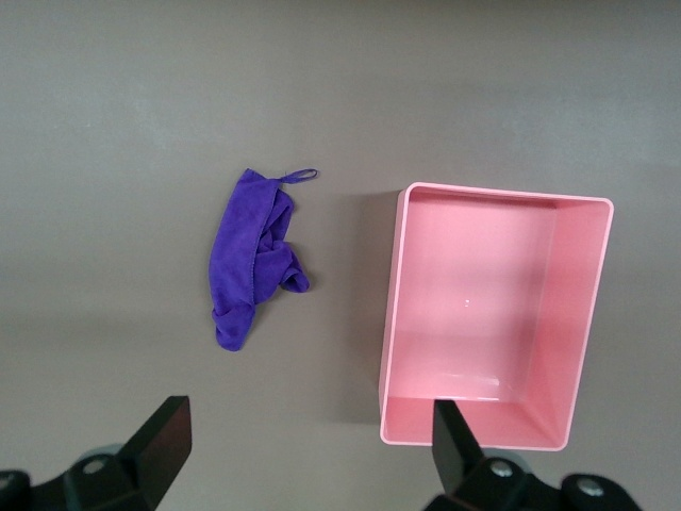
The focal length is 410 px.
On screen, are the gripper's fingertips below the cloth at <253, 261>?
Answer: yes
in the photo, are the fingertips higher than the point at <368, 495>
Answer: yes
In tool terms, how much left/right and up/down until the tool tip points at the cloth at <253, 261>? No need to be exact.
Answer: left: 10 cm, up: 1 cm
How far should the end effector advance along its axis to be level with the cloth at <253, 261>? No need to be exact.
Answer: 36 cm
